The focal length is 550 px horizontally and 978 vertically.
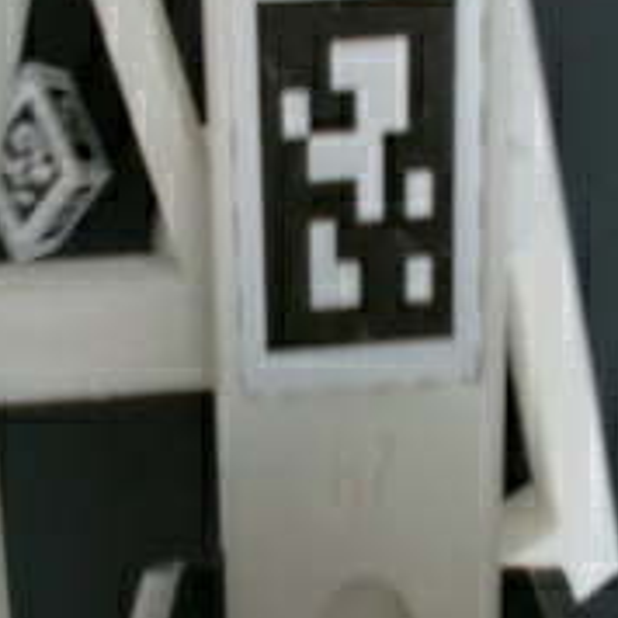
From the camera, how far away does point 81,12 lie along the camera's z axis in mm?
228

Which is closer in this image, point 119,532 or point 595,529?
point 595,529

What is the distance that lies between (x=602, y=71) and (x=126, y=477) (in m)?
0.23

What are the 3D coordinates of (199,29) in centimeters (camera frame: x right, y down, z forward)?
(-4.5, -6.5, 22.8)

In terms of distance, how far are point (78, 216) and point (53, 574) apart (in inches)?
3.67

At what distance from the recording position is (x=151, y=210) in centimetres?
23.5

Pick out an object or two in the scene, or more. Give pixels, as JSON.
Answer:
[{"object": "large square tag", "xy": [359, 168]}]

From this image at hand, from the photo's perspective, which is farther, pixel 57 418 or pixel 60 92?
pixel 57 418

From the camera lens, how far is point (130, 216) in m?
0.24

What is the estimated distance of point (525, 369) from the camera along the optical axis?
0.693 ft

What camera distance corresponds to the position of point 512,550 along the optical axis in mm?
211

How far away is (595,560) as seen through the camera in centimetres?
21.6

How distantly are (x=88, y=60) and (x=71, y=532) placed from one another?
117 millimetres

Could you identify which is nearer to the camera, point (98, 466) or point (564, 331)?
point (564, 331)

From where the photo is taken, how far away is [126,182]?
0.23 m

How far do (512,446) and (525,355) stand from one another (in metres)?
0.04

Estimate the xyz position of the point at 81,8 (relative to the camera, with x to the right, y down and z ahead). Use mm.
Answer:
(-94, -70, 228)

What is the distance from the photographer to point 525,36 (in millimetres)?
199
